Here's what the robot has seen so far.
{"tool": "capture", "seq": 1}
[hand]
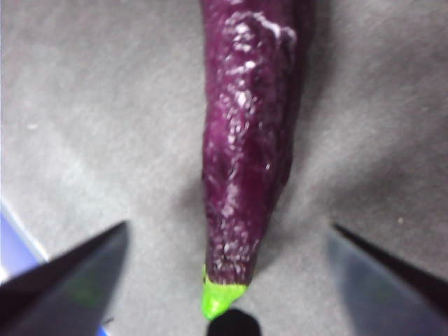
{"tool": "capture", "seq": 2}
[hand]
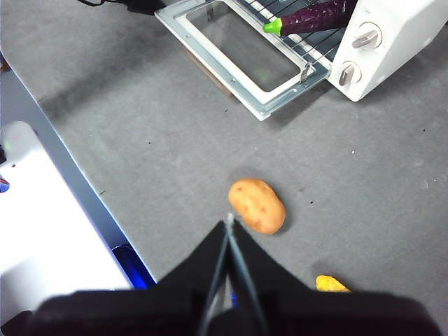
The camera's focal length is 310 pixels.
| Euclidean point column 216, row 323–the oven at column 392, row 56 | 47.0 centimetres. |
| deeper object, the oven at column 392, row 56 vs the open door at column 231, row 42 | The open door. |
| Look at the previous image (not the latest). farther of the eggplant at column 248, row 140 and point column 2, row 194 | Point column 2, row 194. |
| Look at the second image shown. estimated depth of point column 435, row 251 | 46.3 centimetres. |
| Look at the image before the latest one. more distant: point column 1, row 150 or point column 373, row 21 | Point column 1, row 150. |
